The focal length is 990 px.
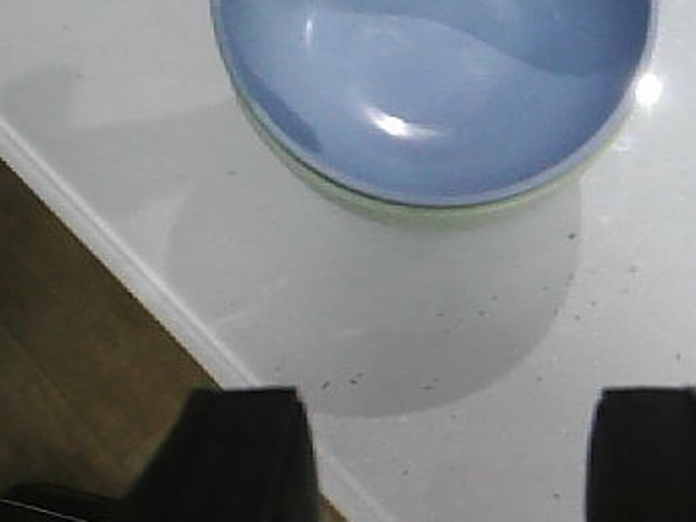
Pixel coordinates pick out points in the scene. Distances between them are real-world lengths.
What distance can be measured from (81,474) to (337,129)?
0.85 meters

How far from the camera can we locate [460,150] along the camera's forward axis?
1.103 ft

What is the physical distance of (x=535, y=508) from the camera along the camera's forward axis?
0.31 m

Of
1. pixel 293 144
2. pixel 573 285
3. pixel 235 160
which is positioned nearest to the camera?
pixel 293 144

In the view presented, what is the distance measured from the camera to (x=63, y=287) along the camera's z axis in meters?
1.18

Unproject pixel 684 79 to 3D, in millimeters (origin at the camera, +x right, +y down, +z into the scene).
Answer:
(127, -68, 363)

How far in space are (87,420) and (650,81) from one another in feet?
2.90

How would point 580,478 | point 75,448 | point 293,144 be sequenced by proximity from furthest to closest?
point 75,448 > point 580,478 > point 293,144

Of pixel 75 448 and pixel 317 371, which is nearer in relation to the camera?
pixel 317 371

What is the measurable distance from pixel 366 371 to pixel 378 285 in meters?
0.03

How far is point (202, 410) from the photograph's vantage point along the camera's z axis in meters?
0.11

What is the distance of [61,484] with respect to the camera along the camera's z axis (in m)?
1.09

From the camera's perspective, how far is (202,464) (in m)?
0.10

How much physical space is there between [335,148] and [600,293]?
103 mm

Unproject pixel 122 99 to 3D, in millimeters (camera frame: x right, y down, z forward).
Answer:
(-83, -60, 374)

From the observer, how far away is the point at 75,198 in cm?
36.2

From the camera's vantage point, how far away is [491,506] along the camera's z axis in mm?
313

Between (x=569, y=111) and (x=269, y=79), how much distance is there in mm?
98

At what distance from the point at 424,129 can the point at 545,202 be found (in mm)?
51

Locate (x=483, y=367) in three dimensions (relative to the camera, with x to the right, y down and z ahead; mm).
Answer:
(45, 35, 329)

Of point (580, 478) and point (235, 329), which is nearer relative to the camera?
point (580, 478)

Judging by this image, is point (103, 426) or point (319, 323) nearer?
point (319, 323)

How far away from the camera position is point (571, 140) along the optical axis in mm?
303
